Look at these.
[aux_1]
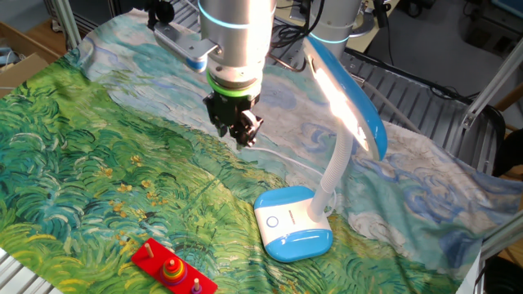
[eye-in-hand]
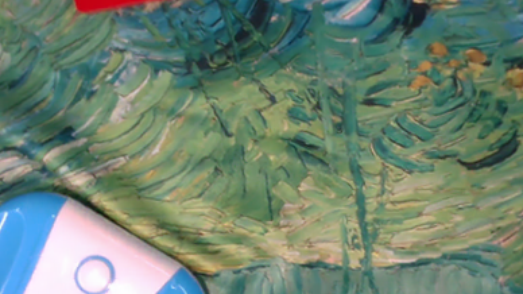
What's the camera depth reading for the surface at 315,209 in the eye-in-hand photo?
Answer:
Somewhere near 427 millimetres.
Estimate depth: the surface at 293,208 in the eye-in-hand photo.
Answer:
427 millimetres, roughly.
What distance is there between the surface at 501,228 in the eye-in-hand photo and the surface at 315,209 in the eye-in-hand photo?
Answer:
Approximately 130 millimetres.
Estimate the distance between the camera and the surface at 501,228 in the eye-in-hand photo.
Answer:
412 millimetres or so.
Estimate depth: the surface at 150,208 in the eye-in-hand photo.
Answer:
It's 438 millimetres away.
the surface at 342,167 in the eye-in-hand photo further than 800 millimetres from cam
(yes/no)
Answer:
No.
